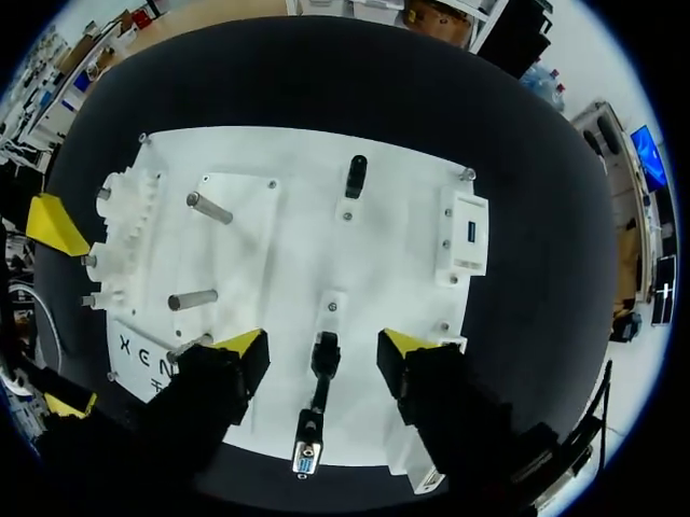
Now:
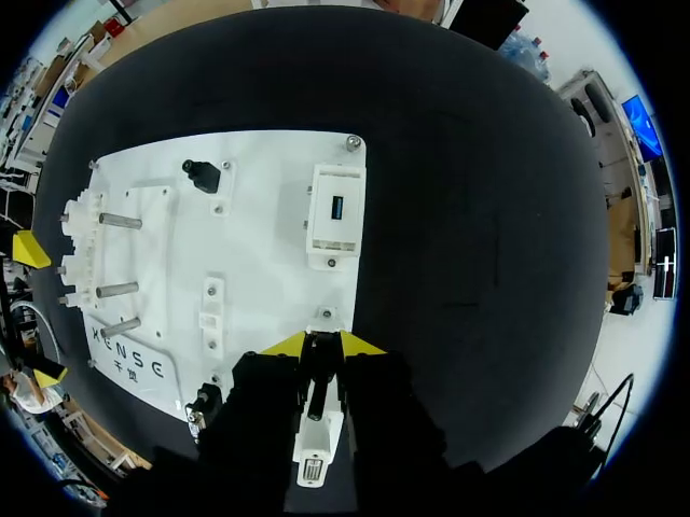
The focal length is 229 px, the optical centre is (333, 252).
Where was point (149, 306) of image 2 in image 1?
[233, 320]
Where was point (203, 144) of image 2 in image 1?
[317, 142]
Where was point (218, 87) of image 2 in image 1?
[319, 86]
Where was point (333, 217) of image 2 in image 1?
[469, 239]
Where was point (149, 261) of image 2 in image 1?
[236, 265]
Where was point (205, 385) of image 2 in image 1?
[307, 412]
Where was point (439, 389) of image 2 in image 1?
[503, 390]
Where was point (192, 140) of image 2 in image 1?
[299, 134]
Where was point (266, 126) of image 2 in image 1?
[384, 140]
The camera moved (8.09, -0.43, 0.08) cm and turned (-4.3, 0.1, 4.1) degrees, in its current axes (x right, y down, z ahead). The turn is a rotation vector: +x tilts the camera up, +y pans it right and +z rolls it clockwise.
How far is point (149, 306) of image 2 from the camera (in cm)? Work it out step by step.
Same point in image 1: (233, 320)
Lens distortion: too large to triangulate
Depth by eye ≈ 13.3 cm
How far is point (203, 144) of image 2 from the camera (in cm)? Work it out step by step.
Same point in image 1: (317, 142)
Lens distortion: too large to triangulate
Depth by eye ≈ 13.9 cm
